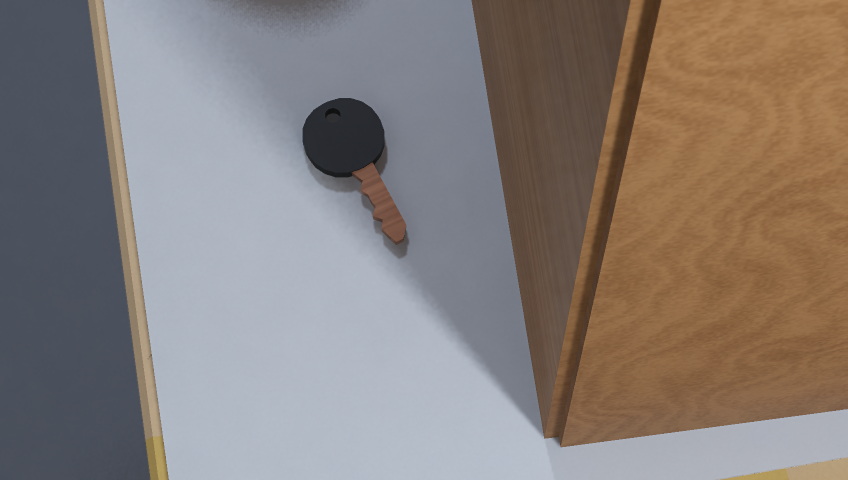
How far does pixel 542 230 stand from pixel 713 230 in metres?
0.073

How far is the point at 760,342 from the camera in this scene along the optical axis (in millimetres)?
443

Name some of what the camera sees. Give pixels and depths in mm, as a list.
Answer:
- key (353, 155): 522 mm

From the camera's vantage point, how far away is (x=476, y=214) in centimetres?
52.0

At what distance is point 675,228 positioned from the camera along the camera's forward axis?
374 millimetres

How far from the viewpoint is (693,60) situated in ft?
1.021

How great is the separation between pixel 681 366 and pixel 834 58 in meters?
0.145

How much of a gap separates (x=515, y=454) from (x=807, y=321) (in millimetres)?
92

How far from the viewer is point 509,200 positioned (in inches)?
20.04

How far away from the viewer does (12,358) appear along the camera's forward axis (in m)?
1.264

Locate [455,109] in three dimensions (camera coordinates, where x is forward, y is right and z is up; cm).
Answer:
(53.1, 0.8, 3.3)

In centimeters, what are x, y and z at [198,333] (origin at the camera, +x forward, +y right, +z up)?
(50.8, -5.4, -2.3)

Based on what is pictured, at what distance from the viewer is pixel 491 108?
1.723ft

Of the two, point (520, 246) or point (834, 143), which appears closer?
point (834, 143)

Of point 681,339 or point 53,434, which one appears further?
point 53,434

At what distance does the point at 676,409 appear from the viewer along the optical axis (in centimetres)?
48.1

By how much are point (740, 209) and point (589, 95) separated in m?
0.040

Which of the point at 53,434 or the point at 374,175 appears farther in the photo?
the point at 53,434
